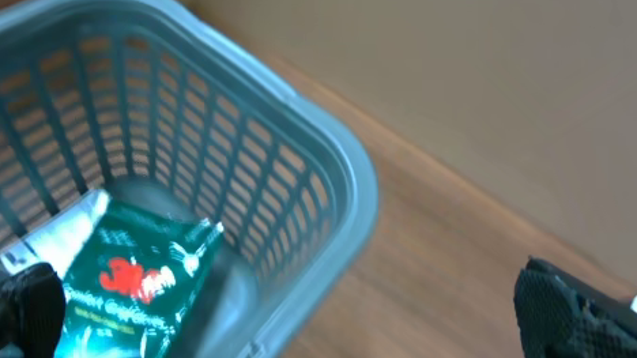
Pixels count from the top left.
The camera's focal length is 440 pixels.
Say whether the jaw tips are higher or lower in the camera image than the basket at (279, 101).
Lower
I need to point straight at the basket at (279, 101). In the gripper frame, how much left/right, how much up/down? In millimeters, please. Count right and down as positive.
[-10, 58]
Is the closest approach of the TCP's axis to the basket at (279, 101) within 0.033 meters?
Nope
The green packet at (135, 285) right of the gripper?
Nope
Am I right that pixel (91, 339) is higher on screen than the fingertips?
Nope
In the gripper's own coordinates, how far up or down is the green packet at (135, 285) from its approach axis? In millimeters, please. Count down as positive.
252
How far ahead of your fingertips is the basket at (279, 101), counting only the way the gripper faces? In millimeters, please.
244
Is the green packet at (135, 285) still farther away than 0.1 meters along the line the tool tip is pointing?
Yep
